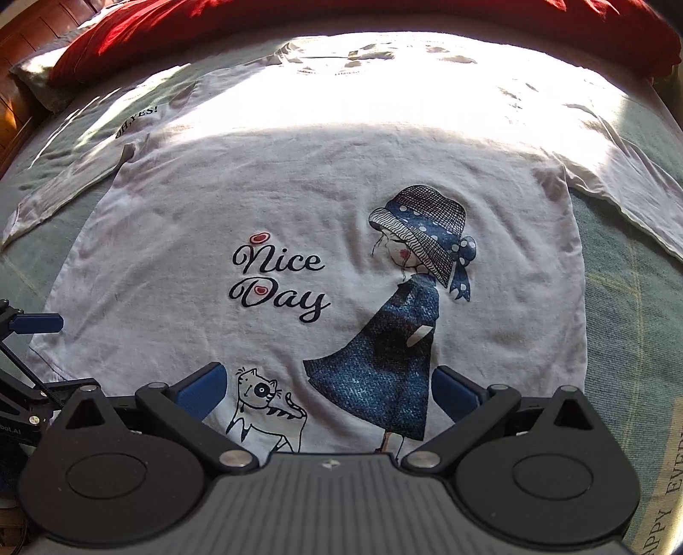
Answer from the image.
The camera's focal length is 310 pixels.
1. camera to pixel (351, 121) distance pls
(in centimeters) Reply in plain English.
Along the camera's viewing axis, pixel (351, 121) is 25.5cm out.
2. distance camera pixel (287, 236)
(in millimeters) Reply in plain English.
Relative to the camera, pixel (287, 236) sits at a depth of 215mm.
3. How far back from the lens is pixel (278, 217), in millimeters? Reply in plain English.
The distance between the lens and pixel (278, 217) is 222mm.
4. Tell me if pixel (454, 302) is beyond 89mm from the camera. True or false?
true
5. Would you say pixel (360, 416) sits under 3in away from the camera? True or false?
false
